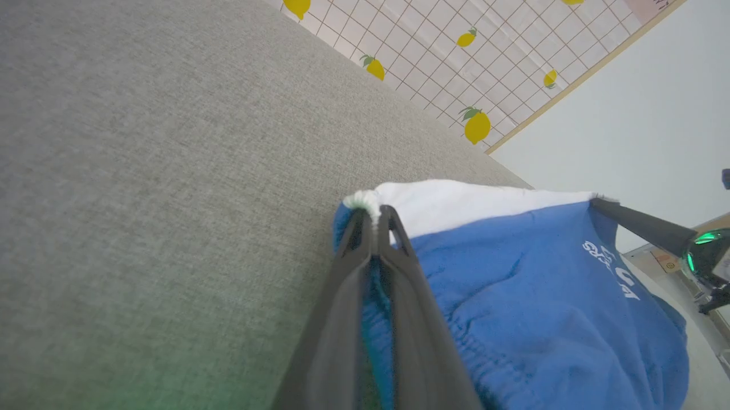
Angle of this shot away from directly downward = 46 deg
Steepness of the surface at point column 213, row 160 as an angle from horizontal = 0 deg
